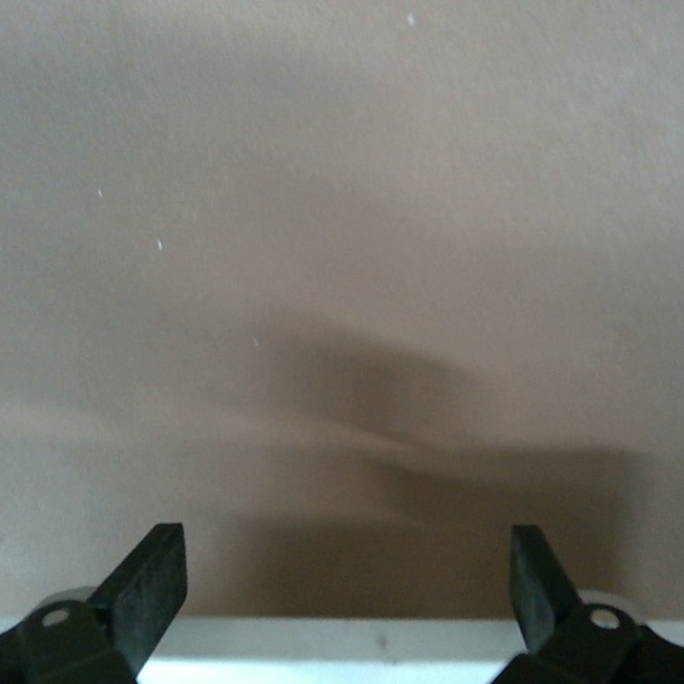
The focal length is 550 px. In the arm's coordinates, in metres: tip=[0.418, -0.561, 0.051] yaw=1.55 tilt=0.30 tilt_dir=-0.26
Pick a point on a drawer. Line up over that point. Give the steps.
Drawer: at (349, 649)
Spot straight below the gripper: (366, 449)
Error right in the picture ≈ 0.000 m
Error up in the picture ≈ -0.024 m
Picture right, in the arm's axes = (cos(yaw), sin(yaw)) = (cos(1.55), sin(1.55)) = (0.021, 1.000)
Picture up, in the arm's axes = (-sin(yaw), cos(yaw)) = (-1.000, 0.021)
Move = error right · picture right + error up · picture up = 0.000 · (0.021, 1.000) + (-0.024) · (-1.000, 0.021) = (0.024, -0.001) m
Target = tip + move = (0.418, -0.561) + (0.024, -0.001) = (0.442, -0.562) m
Length of the move = √(0.024² + (-0.001)²) = 0.024 m
Lined up to begin with (within 0.02 m)? 0.024 ≥ 0.02, so no
